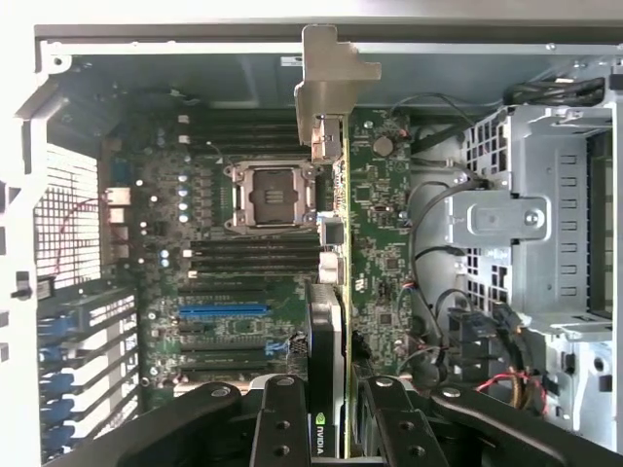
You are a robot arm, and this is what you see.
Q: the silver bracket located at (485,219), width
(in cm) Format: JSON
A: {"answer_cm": 4.7}
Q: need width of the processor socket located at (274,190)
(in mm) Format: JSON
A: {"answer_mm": 84}
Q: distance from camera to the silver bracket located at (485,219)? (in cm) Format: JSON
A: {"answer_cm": 32.5}
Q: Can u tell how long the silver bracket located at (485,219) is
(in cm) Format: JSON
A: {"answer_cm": 8.6}
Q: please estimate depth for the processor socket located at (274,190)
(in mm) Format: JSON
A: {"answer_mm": 395}
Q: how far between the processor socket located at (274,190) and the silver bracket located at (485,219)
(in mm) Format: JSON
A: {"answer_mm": 202}
